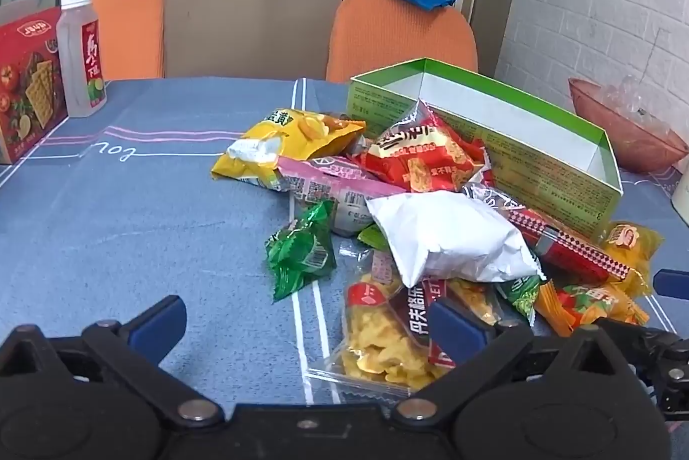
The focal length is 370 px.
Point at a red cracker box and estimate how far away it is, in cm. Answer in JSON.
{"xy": [18, 91], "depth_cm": 28.1}
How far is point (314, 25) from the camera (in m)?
0.78
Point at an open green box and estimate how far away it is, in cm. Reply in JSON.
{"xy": [543, 161], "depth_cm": 25.6}
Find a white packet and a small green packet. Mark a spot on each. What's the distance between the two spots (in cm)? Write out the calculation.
White packet: pixel (448, 238), depth ~ 16.6 cm
Small green packet: pixel (301, 253), depth ~ 20.1 cm
Difference in the image plane ~ 7.0 cm
Depth difference = 20.1 - 16.6 = 3.5 cm
Total distance = sqrt(difference in the image plane**2 + depth difference**2) = sqrt(7.0**2 + 3.5**2) = 7.8 cm
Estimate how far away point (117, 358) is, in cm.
7.3
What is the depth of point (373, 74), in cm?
36.4
